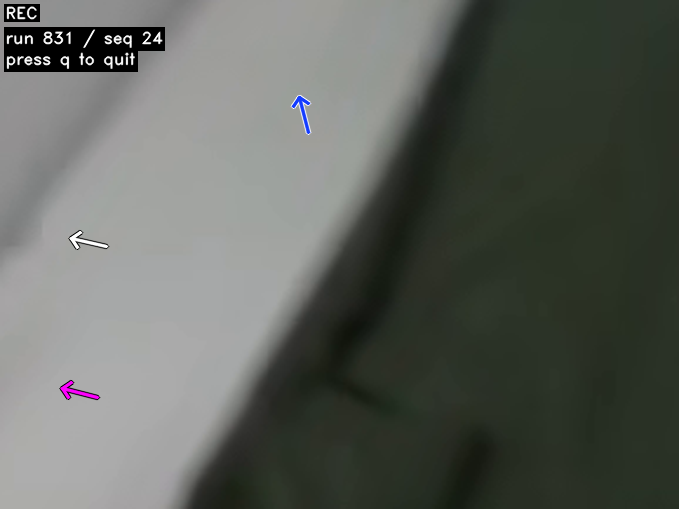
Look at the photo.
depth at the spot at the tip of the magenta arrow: 74.4 cm.
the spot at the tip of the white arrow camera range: 88.1 cm.
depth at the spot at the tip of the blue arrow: 79.5 cm.
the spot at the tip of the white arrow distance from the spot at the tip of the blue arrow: 18.4 cm.
